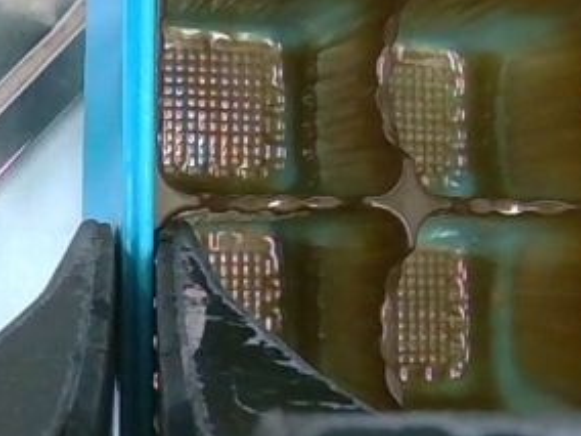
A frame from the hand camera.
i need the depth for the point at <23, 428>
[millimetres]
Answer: I'd say 69mm.
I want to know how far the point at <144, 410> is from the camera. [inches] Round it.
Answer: 4in, roughly.
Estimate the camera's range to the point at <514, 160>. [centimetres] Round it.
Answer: It's about 20cm away.
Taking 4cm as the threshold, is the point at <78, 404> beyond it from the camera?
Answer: yes
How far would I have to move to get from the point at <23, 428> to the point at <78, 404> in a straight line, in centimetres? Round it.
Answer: I'd say 1cm.
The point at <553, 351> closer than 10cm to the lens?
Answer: no
